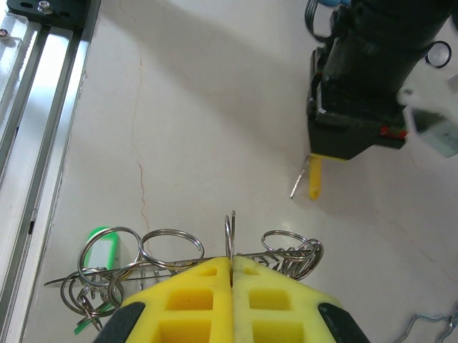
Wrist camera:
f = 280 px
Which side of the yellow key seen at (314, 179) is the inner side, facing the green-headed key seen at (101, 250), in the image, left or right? left
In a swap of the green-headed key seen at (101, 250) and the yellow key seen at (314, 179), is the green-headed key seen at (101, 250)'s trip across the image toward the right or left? right
